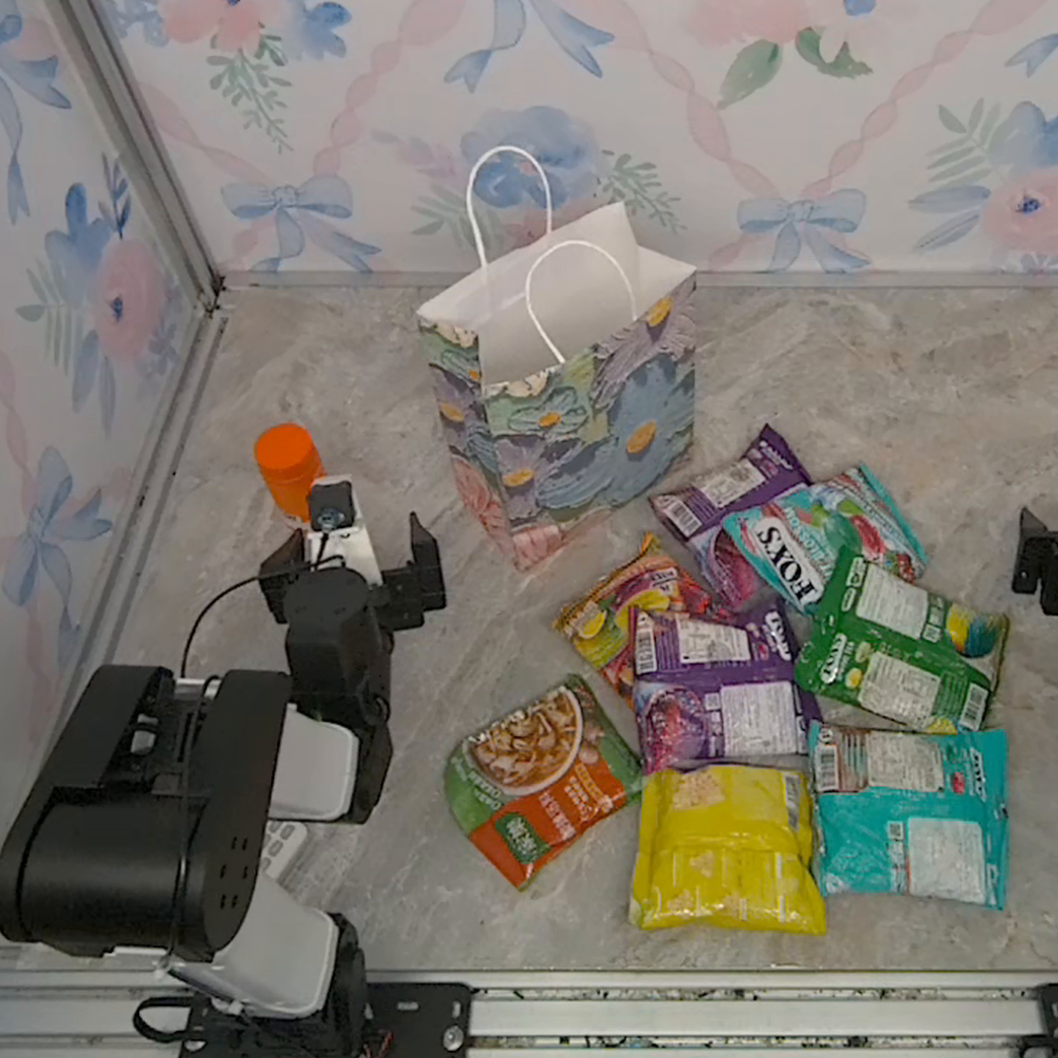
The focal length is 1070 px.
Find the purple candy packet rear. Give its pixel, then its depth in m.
(770, 470), 1.031 m
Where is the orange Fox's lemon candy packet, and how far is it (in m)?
(600, 620), 0.929 m
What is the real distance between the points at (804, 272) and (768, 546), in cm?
42.1
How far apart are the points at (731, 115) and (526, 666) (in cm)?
58.4
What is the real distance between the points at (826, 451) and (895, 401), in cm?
10.1
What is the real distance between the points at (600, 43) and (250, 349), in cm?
50.9
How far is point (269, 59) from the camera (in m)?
1.053
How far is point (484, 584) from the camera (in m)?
0.988
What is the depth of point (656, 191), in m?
1.179
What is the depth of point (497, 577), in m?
0.995
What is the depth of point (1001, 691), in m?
0.922
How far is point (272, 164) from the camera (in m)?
1.148
